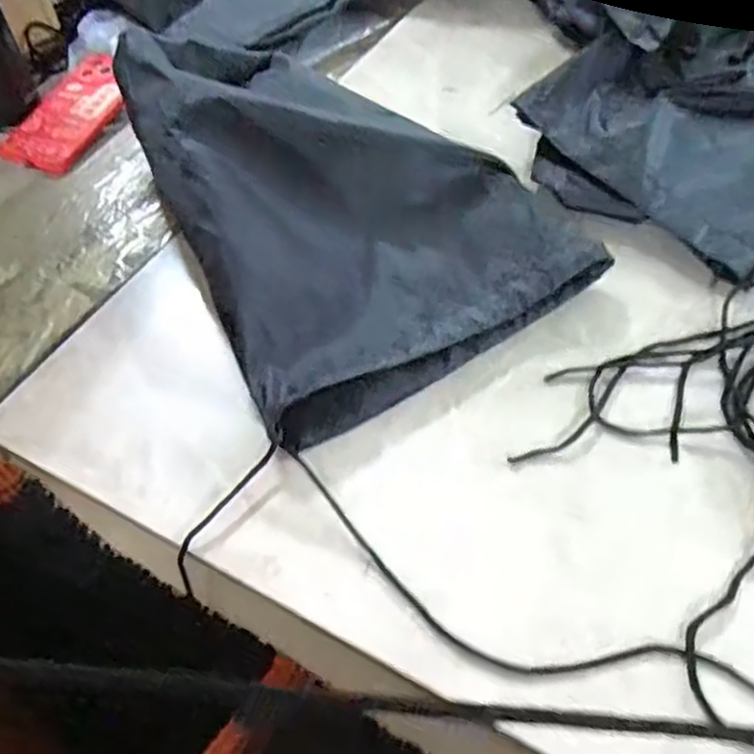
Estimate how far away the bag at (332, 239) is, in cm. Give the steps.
Opposite edges: (134, 31), (324, 442)
Physical span ≈ 34.0 cm
Span in pixels = √((324 − 134)² + (442 − 31)²) = 453 px
Focal length ≈ 680 px
Distance = focal length × physical span ÷ span in pixels = 680 × 34.0 ÷ 453 = 51.0 cm
